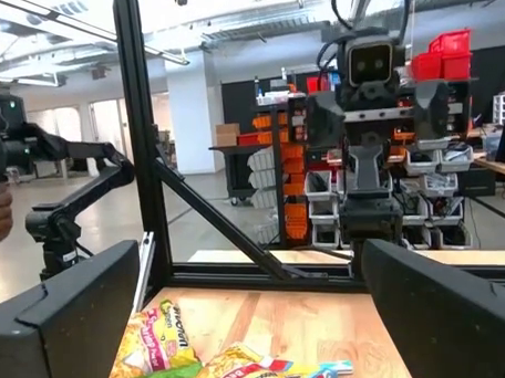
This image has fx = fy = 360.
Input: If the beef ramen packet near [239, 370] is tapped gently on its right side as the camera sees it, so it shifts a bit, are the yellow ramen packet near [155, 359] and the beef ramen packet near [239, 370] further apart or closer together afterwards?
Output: closer together
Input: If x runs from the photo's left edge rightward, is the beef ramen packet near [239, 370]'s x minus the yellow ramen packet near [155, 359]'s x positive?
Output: yes
